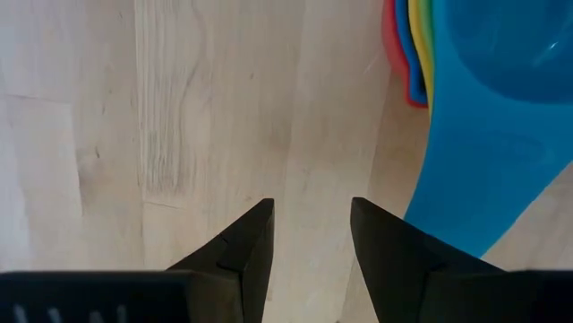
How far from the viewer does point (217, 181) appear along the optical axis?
175 mm

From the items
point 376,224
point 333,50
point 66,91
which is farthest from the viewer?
point 66,91

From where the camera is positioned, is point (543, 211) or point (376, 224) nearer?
point (376, 224)

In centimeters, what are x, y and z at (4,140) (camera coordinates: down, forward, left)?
(-1.6, 19.4, 19.2)

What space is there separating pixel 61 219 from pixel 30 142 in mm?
56

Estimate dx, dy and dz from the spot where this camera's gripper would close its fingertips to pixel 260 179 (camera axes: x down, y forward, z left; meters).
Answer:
(-0.010, 0.060, 0.027)

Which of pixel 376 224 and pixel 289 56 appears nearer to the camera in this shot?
pixel 376 224

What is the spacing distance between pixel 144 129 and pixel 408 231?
0.159 m

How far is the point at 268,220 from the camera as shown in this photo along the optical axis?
3.41 inches

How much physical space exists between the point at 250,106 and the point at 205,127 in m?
0.030

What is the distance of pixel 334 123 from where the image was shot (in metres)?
0.154

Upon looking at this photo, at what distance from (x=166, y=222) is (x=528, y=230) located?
0.689ft

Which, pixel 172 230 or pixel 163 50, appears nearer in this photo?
pixel 163 50

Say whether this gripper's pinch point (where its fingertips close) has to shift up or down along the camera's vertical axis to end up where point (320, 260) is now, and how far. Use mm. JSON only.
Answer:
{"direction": "down", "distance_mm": 39}

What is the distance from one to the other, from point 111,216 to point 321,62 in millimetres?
170

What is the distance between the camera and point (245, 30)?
15.0 cm

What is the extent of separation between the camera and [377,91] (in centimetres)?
14.6

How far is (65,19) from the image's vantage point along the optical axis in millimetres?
164

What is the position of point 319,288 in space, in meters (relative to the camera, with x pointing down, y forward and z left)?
(0.078, 0.182, -0.019)

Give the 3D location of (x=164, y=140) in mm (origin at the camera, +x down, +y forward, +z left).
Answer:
(-15, 174, 75)

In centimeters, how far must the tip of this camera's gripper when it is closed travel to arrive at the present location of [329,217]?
6.1

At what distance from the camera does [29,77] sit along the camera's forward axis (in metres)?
0.178

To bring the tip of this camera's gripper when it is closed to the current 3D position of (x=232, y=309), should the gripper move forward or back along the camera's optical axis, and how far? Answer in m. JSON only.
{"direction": "back", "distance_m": 0.056}

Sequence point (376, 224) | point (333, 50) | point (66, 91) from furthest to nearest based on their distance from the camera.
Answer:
point (66, 91) > point (333, 50) > point (376, 224)

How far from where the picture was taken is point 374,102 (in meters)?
0.148

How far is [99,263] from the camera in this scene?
0.208 m

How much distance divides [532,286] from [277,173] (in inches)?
5.35
